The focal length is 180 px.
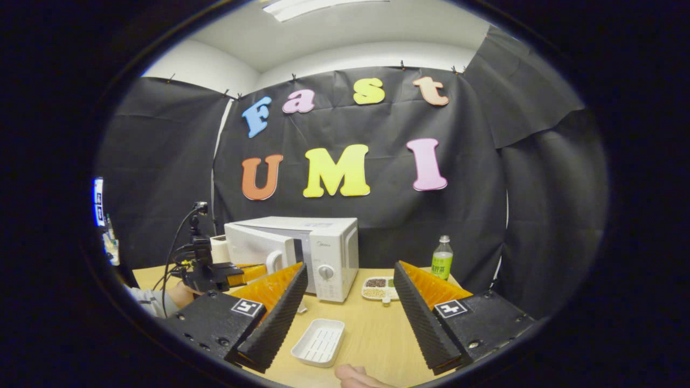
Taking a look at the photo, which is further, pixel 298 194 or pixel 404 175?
pixel 298 194

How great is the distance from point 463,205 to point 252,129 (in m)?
1.299

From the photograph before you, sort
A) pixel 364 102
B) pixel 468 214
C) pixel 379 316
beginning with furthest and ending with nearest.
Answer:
pixel 364 102 → pixel 468 214 → pixel 379 316

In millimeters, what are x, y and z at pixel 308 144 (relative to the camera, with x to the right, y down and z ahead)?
(-221, -335, 901)

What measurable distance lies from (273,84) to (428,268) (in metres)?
1.665

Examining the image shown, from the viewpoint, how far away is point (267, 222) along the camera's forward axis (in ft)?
1.913

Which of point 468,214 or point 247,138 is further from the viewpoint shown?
point 247,138

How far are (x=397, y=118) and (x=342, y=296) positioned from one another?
0.897 meters

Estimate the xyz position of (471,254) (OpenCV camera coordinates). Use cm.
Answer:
(58.6, 30.4, 61.9)

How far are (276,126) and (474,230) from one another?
1.263 m

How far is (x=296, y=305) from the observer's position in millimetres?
102

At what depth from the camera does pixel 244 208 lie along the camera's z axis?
914mm

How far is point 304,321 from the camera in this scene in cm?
30.7

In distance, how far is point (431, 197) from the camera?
0.699 m

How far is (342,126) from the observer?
86.3cm

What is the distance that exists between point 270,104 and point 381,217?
3.540ft

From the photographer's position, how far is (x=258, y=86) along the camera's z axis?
0.994 m

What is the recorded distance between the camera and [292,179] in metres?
0.897

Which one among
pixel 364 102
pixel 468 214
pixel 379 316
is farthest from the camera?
pixel 364 102

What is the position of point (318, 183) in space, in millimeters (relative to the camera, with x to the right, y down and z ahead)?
(-146, -80, 861)

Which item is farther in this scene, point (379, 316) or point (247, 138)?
point (247, 138)

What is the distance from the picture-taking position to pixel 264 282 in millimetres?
103

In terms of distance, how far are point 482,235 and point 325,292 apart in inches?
28.60
